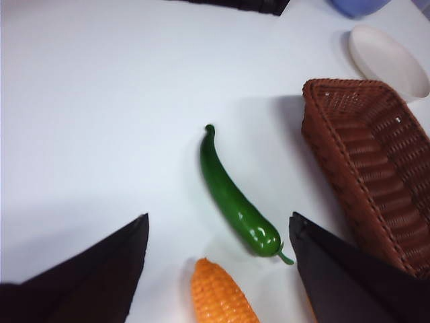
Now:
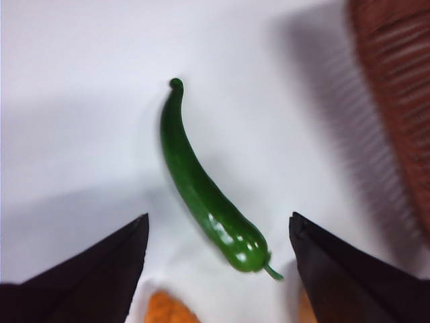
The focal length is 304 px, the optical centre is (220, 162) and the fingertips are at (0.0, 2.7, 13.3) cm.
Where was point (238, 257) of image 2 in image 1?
[258, 244]
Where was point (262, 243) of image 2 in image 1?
[276, 236]
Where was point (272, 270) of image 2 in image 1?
[284, 256]
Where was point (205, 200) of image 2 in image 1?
[235, 199]
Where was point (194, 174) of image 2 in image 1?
[227, 183]
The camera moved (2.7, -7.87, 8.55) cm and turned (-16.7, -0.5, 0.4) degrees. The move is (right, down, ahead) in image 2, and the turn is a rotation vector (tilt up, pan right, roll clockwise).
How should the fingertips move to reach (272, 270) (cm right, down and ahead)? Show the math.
Same point in image 1: (284, 256)
Lens distortion: small
Corrected for the turn = (284, 256) rotated by (16.7, 0.5, -0.4) degrees = (284, 164)
Shift in y = 164 - 270 = -106 px
Pixels from centre = 164 - 162 = 2 px
Depth = (focal length * move down - pixels from centre * move ahead) / shift = (304 * (-7.87) - 2 * 8.55) / (-106) = (-2392.48 - 17.1) / (-106) = -2409.58 / (-106) = 22.7 cm
Right of the camera = (x - centre x) * depth / focal length = (272 - 220) * 22.7 / 304 = 3.9 cm
Down from the camera = (y - centre y) * depth / focal length = (270 - 162) * 22.7 / 304 = 8.1 cm
From the fingertips = (right, down, depth) - fingertips = (3.9, 8.1, 22.7) - (0.0, 2.7, 13.3) = (3.9, 5.4, 9.4) cm
Between the fingers? no
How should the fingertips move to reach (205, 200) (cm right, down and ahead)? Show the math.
Same point in image 1: (235, 199)
Lens distortion: small
Corrected for the turn = (235, 199) rotated by (16.7, 0.5, -0.4) degrees = (238, 110)
Shift in y = 110 - 200 = -90 px
Pixels from centre = 110 - 162 = -52 px
Depth = (focal length * move down - pixels from centre * move ahead) / shift = (304 * (-7.87) - (-52) * 8.55) / (-90) = (-2392.48 - (-444.6)) / (-90) = -1947.88 / (-90) = 21.6 cm
Right of the camera = (x - centre x) * depth / focal length = (205 - 220) * 21.6 / 304 = -1.1 cm
Down from the camera = (y - centre y) * depth / focal length = (200 - 162) * 21.6 / 304 = 2.7 cm
From the fingertips = (right, down, depth) - fingertips = (-1.1, 2.7, 21.6) - (0.0, 2.7, 13.3) = (-1.1, 0.0, 8.3) cm
Between the fingers? no
